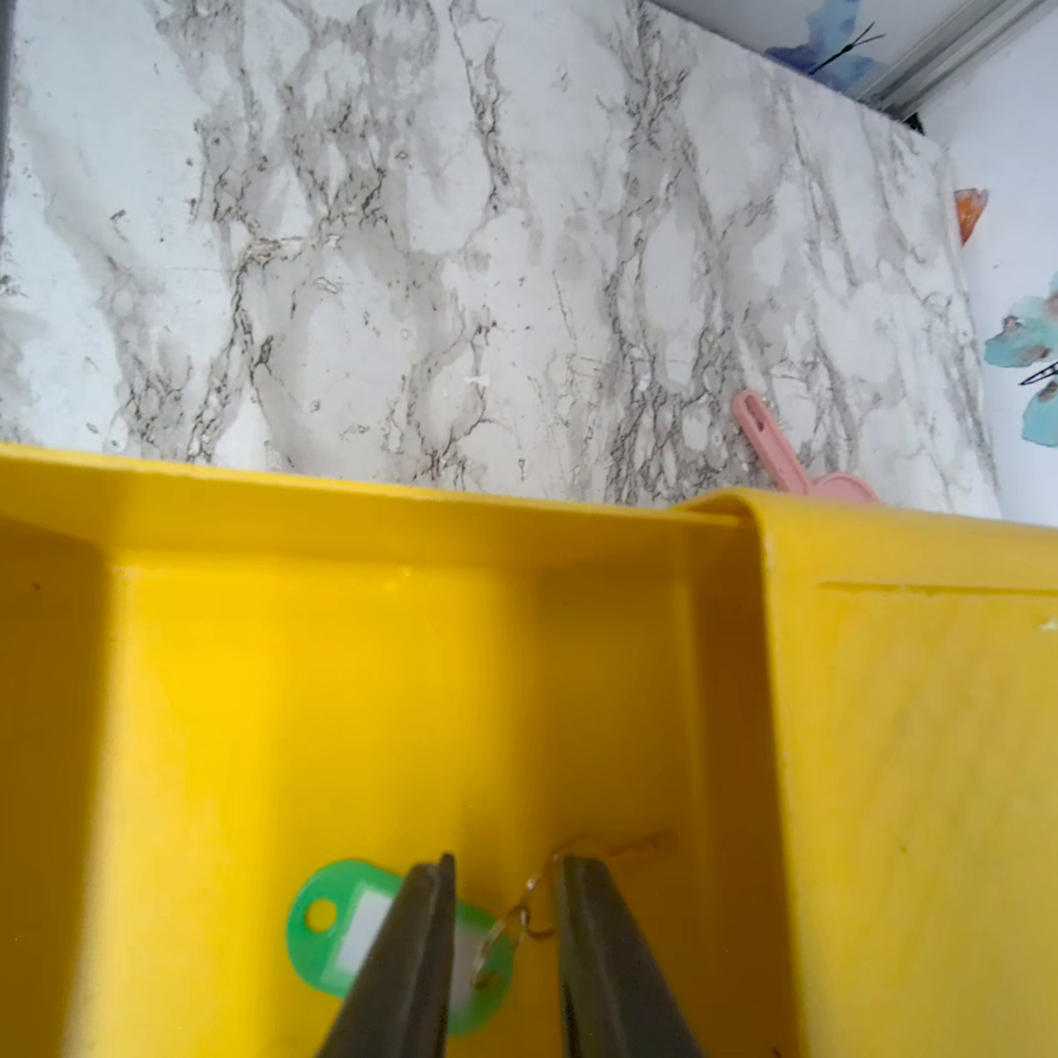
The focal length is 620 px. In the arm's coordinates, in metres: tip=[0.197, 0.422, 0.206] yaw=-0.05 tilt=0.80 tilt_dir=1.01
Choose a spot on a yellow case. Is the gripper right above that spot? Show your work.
Yellow case: pixel (1024, 713)
Where the gripper would land: (290, 766)
Offset right in the image: about 0.092 m
Offset up in the image: about 0.028 m
Image right, in the arm's axes = (cos(yaw), sin(yaw)) = (cos(-0.05), sin(-0.05)) = (0.999, -0.050)
Image up, in the arm's axes = (-sin(yaw), cos(yaw)) = (0.050, 0.999)
Move = offset right * image right + offset up * image up = 0.092 * (0.999, -0.050) + 0.028 * (0.050, 0.999) = (0.093, 0.023) m
Target = tip + move = (0.197, 0.422) + (0.093, 0.023) = (0.290, 0.445) m
Length of the move = sqrt(0.093^2 + 0.023^2) = 0.096 m
Lined up (within 0.02 m)? 0.096 >= 0.02, so no
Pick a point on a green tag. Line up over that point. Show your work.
Green tag: pixel (347, 894)
Where the gripper would land: (290, 766)
Offset right in the image: about -0.009 m, after correcting for the viewing angle (in raw pixels, the point is right of the landing spot)
Offset up in the image: about -0.010 m
Image right, in the arm's axes = (cos(yaw), sin(yaw)) = (cos(-0.05), sin(-0.05)) = (0.999, -0.050)
Image up, in the arm's axes = (-sin(yaw), cos(yaw)) = (0.050, 0.999)
Move = offset right * image right + offset up * image up = -0.009 * (0.999, -0.050) + (-0.010) * (0.050, 0.999) = (-0.009, -0.010) m
Target = tip + move = (0.197, 0.422) + (-0.009, -0.010) = (0.188, 0.412) m
Length of the move = sqrt((-0.009)^2 + (-0.010)^2) = 0.013 m
Already lined up (within 0.02 m)? 0.013 < 0.02, so yes
